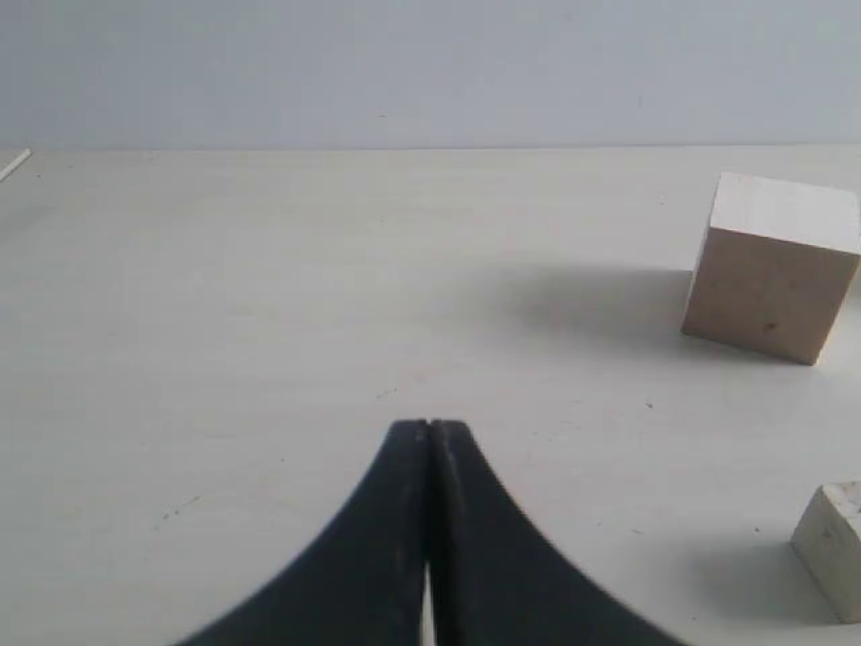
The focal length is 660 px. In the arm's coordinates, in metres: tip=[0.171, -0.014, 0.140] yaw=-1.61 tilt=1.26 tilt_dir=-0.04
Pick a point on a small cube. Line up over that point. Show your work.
Small cube: at (826, 539)
Spot straight below the gripper: below the picture
Error right in the picture ≈ 0.159 m
Error up in the picture ≈ 0.075 m
Picture right, in the arm's axes = (cos(yaw), sin(yaw)) = (cos(-1.61), sin(-1.61)) = (-0.039, -0.999)
Picture up, in the arm's axes = (-sin(yaw), cos(yaw)) = (0.999, -0.039)
Move = error right × picture right + error up × picture up = 0.159 × (-0.039, -0.999) + 0.075 × (0.999, -0.039) = (0.069, -0.162) m
Target = tip + move = (0.171, -0.014) + (0.069, -0.162) = (0.240, -0.176) m
Distance to move = √(0.069² + (-0.162)²) = 0.176 m
Lined up already (within 0.02 m)? 0.176 ≥ 0.02, so no
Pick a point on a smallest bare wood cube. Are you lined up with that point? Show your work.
Smallest bare wood cube: at (782, 242)
Spot straight below the gripper: below the picture
Error right in the picture ≈ 0.194 m
Error up in the picture ≈ 0.233 m
Picture right, in the arm's axes = (cos(yaw), sin(yaw)) = (cos(-1.61), sin(-1.61)) = (-0.039, -0.999)
Picture up, in the arm's axes = (-sin(yaw), cos(yaw)) = (0.999, -0.039)
Move = error right × picture right + error up × picture up = 0.194 × (-0.039, -0.999) + 0.233 × (0.999, -0.039) = (0.225, -0.203) m
Target = tip + move = (0.171, -0.014) + (0.225, -0.203) = (0.396, -0.217) m
Distance to move = √(0.225² + (-0.203)²) = 0.303 m
Lined up (within 0.02 m)? 0.303 ≥ 0.02, so no
